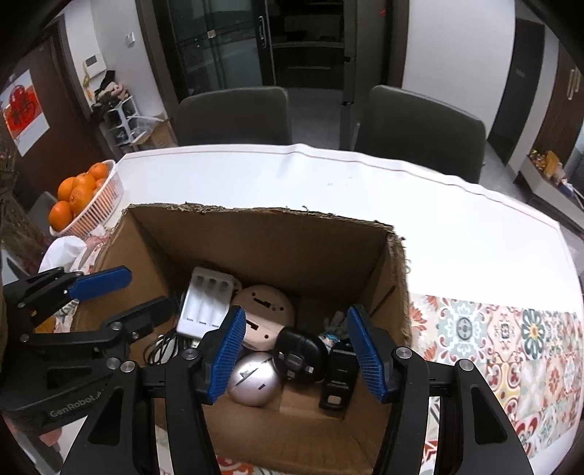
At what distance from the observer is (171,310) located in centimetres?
12.7

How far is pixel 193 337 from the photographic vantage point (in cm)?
18.8

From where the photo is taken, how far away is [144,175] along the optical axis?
1.529 ft

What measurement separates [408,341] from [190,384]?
0.098 m

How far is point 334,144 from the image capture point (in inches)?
65.64

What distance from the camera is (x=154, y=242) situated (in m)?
0.210

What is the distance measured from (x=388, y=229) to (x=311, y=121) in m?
2.198

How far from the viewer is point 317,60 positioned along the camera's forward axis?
2.113 meters

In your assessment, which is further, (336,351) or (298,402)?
(298,402)

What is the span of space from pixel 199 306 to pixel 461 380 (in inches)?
8.81

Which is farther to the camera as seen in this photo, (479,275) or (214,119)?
(214,119)

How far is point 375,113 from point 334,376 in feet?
1.984

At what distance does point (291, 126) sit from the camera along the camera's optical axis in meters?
0.486

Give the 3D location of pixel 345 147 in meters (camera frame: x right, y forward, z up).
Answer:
(0.374, 1.526, 0.781)

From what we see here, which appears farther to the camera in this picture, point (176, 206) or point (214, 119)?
point (214, 119)

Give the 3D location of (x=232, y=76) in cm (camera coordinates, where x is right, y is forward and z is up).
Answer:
(-40.5, 107.9, 111.9)

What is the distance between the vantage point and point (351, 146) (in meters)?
1.471
